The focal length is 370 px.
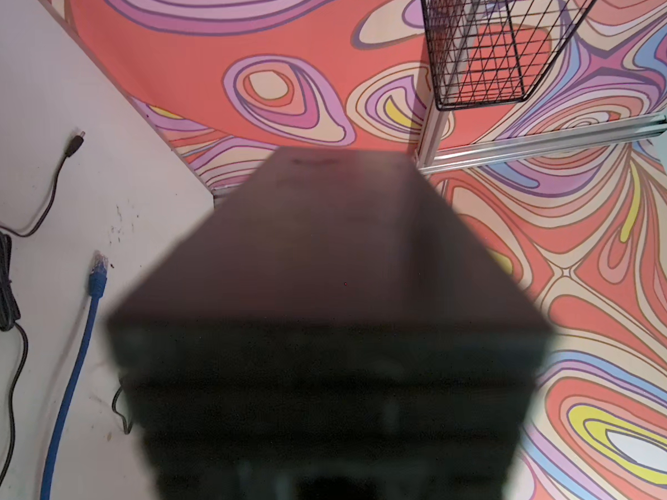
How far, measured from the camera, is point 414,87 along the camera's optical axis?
0.633 metres

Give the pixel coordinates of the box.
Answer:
(332,264)

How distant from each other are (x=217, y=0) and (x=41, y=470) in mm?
467

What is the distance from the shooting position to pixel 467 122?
2.406 feet

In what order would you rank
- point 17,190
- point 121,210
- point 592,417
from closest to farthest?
point 17,190
point 121,210
point 592,417

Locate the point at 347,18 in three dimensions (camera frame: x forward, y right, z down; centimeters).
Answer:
(49.9, 1.8, -27.8)

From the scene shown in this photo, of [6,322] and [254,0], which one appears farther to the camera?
[254,0]

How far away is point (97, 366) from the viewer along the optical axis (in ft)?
1.175

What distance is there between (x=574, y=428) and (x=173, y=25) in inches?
33.55

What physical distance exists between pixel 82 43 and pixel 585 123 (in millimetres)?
885

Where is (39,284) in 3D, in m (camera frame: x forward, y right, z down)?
(0.309, -0.244, 0.028)

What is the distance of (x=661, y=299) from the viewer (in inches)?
27.66

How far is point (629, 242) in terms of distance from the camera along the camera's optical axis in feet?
2.430

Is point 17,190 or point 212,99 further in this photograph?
point 212,99

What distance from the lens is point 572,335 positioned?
0.700 metres

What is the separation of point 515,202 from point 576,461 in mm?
464

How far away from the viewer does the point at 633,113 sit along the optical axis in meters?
0.779

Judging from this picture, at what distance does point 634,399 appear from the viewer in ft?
2.161
